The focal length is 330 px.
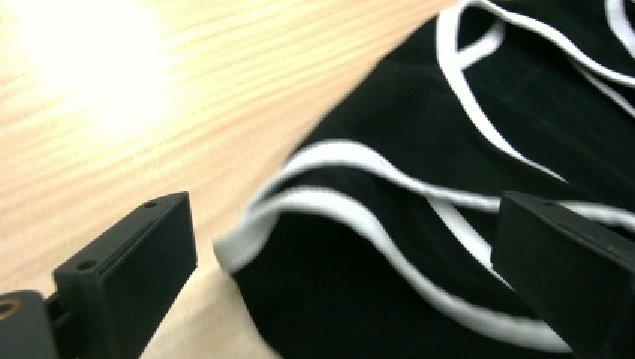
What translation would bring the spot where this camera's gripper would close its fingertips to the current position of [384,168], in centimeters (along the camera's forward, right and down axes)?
(3.5, 2.1, -1.3)

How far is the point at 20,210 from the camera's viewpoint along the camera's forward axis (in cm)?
12.7

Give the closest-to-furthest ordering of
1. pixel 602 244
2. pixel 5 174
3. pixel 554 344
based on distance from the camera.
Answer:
1. pixel 602 244
2. pixel 554 344
3. pixel 5 174

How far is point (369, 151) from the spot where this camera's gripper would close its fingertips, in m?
0.048

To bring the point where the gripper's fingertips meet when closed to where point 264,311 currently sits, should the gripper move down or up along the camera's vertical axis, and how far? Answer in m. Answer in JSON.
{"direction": "down", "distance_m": 0.036}

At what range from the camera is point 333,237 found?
115 millimetres

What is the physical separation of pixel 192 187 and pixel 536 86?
208 millimetres

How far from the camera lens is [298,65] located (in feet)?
0.609

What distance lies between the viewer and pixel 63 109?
15.3 cm

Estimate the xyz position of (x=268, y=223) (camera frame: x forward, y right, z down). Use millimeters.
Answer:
(108, -16, 15)

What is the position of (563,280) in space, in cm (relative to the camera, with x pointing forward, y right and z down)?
(6.9, 5.3, 2.2)

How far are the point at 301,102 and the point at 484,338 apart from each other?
0.427 feet

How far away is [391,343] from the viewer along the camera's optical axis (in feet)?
0.340

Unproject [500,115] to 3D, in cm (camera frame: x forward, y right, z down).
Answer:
(18.3, 10.3, -3.6)

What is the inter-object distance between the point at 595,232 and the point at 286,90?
0.143m

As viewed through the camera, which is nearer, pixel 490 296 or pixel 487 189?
pixel 490 296

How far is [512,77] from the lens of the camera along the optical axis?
200mm

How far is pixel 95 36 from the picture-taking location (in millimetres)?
179

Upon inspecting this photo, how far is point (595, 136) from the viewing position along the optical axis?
18.3 cm

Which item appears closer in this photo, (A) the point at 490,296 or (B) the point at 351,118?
(A) the point at 490,296

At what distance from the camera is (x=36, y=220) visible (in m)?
0.126

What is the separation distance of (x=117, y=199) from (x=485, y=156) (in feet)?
0.569

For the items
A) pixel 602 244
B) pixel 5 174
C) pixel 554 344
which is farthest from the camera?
pixel 5 174

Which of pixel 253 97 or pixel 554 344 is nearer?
pixel 554 344

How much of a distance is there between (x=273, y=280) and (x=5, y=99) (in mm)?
158

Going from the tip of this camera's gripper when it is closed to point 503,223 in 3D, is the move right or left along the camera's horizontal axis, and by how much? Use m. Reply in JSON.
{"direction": "right", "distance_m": 0.040}

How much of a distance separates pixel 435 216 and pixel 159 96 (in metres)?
0.144
